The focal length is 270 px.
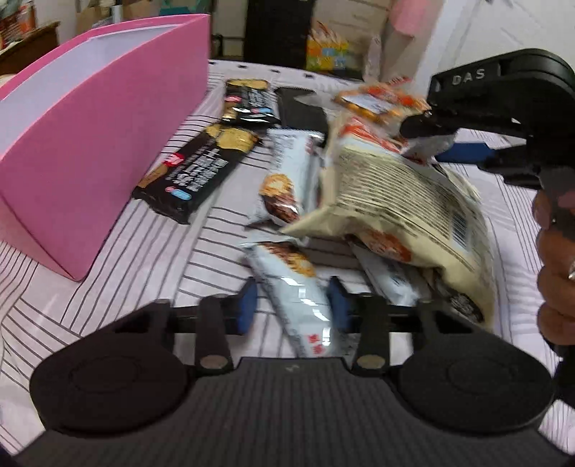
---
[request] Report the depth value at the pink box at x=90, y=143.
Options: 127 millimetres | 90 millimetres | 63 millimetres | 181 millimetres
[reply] 127 millimetres
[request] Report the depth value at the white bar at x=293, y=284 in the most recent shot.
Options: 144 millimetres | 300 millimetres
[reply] 144 millimetres
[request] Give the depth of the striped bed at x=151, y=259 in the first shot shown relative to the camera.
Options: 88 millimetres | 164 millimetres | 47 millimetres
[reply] 164 millimetres
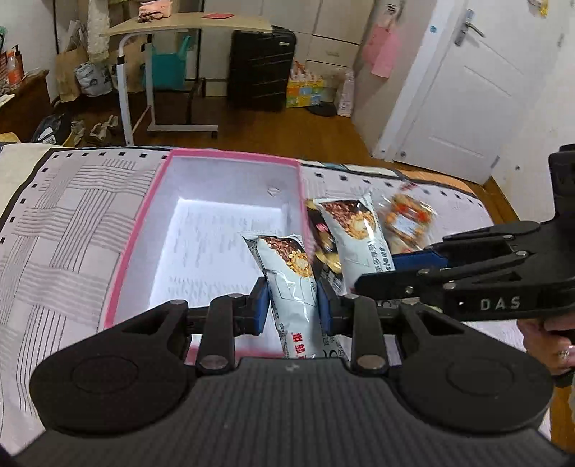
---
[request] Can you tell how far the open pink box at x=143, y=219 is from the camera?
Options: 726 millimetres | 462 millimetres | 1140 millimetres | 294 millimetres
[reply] 294 millimetres
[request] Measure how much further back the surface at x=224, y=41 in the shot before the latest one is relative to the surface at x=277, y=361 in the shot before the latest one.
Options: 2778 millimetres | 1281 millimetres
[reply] 1281 millimetres
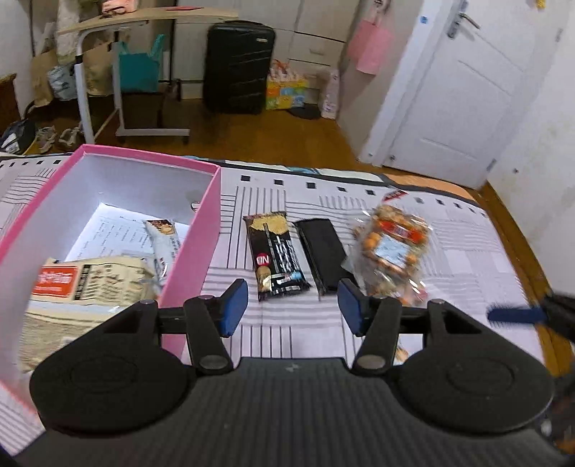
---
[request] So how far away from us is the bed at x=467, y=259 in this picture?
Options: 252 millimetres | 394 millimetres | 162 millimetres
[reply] 394 millimetres
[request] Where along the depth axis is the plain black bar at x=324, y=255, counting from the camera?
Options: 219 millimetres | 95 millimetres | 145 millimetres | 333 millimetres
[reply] 333 millimetres
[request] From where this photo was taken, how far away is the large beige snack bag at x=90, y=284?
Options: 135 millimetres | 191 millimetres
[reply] 191 millimetres
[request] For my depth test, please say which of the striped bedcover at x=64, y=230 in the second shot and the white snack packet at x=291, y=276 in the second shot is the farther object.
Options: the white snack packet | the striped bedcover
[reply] the striped bedcover
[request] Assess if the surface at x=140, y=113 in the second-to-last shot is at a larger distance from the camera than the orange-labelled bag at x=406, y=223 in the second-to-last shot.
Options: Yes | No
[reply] Yes
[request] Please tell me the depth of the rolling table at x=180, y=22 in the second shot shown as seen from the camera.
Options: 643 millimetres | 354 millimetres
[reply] 643 millimetres
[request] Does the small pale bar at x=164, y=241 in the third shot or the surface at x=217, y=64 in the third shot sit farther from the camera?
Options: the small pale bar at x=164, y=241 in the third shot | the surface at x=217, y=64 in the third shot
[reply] the surface at x=217, y=64 in the third shot
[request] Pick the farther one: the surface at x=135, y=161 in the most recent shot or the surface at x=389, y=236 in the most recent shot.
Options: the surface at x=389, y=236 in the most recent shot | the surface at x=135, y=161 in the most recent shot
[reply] the surface at x=389, y=236 in the most recent shot
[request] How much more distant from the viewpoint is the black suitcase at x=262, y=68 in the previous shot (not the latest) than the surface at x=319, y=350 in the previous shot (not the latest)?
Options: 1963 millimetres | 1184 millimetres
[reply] 1184 millimetres
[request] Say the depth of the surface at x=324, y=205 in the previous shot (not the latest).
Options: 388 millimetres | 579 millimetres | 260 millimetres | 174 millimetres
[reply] 174 millimetres
